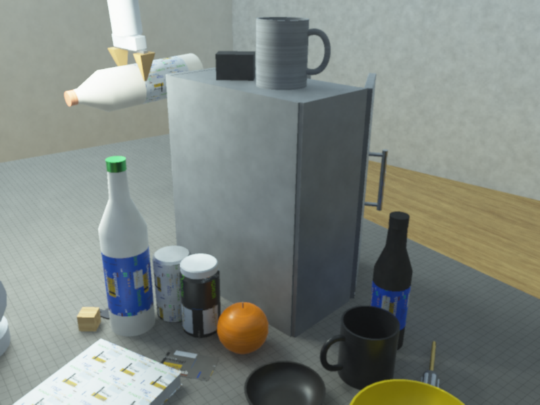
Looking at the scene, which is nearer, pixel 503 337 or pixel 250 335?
pixel 250 335

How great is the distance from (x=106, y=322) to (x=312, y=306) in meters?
0.361

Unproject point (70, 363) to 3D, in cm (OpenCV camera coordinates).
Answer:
(-29.9, 24.1, 78.9)

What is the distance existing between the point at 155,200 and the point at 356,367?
82.8 cm

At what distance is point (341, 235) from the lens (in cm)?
90.7

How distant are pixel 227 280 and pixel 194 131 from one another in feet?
0.915

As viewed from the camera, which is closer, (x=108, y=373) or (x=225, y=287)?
(x=108, y=373)

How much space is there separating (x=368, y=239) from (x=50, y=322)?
0.698 meters

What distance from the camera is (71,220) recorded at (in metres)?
1.307

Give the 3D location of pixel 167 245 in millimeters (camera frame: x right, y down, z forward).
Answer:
(-233, 97, 1191)

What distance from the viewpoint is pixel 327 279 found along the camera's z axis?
0.913 metres

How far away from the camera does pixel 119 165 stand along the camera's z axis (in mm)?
796

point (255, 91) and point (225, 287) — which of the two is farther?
point (225, 287)

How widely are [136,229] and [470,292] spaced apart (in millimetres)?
647

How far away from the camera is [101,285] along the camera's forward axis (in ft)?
3.393

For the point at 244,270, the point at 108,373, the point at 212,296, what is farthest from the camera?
the point at 244,270

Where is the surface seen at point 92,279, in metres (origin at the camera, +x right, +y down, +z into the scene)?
(-0.355, 0.154, 1.052)

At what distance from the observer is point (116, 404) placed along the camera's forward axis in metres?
0.714

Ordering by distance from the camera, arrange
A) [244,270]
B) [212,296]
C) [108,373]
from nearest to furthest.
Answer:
[108,373], [212,296], [244,270]

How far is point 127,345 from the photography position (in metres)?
0.865

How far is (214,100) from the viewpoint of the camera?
0.859m

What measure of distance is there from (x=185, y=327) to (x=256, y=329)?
0.137 meters

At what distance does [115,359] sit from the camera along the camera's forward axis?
31.43 inches
